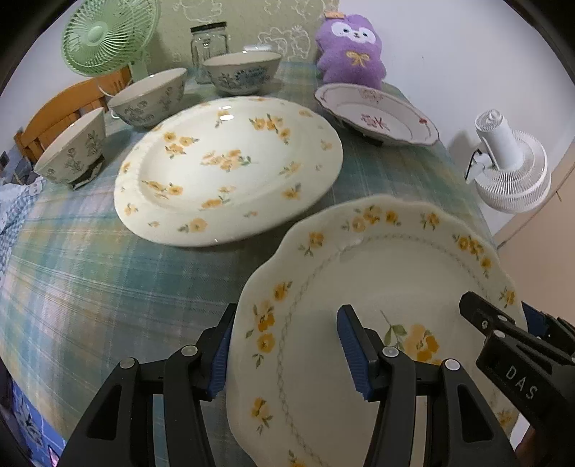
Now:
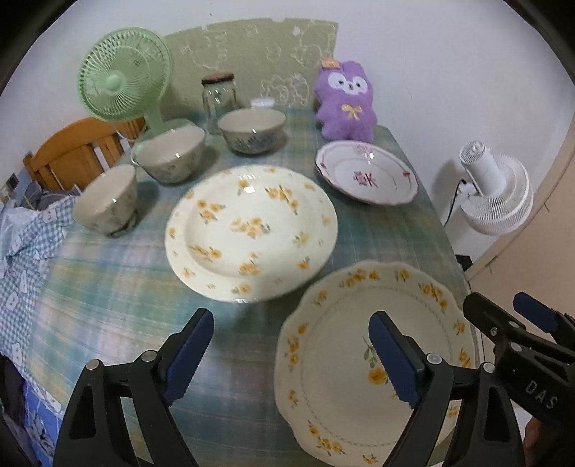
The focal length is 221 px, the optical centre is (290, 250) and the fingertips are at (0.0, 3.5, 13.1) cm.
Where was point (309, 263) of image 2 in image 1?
[301, 190]
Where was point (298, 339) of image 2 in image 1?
[274, 309]
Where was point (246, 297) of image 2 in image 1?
[199, 237]
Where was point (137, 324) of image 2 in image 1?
[77, 286]
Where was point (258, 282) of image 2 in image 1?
[220, 217]
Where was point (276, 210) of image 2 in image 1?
[261, 141]
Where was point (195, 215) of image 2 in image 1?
[158, 149]
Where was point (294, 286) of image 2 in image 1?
[275, 221]
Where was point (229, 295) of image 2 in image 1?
[174, 235]
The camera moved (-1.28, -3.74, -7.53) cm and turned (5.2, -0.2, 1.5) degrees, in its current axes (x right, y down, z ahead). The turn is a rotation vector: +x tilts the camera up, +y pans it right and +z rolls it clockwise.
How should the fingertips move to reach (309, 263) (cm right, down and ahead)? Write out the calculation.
Same point in image 1: (301, 190)
Lens distortion: small
Corrected for the turn = (301, 190) rotated by (-5.2, 0.2, -1.5) degrees = (300, 211)
Disparity in y = 211 - 263 = -52 px
Pixels from centre = 211 - 250 = -39 px
Depth = (focal length * move down - pixels from centre * move ahead) / disparity = (221 * (-3.74) - (-39) * (-7.53)) / (-52) = (-826.54 - 293.67) / (-52) = -1120.21 / (-52) = 21.5 cm
Right of the camera = (x - centre x) * depth / focal length = (309 - 290) * 21.5 / 221 = 1.8 cm
Down from the camera = (y - centre y) * depth / focal length = (263 - 250) * 21.5 / 221 = 1.3 cm
Offset = (right, down, depth) - fingertips = (1.8, 1.3, 21.5) - (0.0, 3.5, 13.1) = (1.8, -2.2, 8.4) cm
Between the fingers? no
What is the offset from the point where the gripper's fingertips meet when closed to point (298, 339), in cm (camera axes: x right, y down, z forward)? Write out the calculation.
Same point in image 1: (274, 309)
Lens distortion: small
Corrected for the turn = (274, 309) rotated by (-5.2, 0.2, -1.5) degrees = (276, 331)
Disparity in x = 276 - 298 = -22 px
Pixels from centre = 276 - 290 = -14 px
Depth = (focal length * move right - pixels from centre * move ahead) / disparity = (221 * (-1.28) - (-14) * (-7.53)) / (-22) = (-282.88 - 105.42) / (-22) = -388.3 / (-22) = 17.7 cm
Right of the camera ~ 0.7 cm
Down from the camera ~ 7.5 cm
Offset = (right, down, depth) - fingertips = (0.7, 7.5, 17.7) - (0.0, 3.5, 13.1) = (0.7, 4.0, 4.6) cm
Between the fingers? no
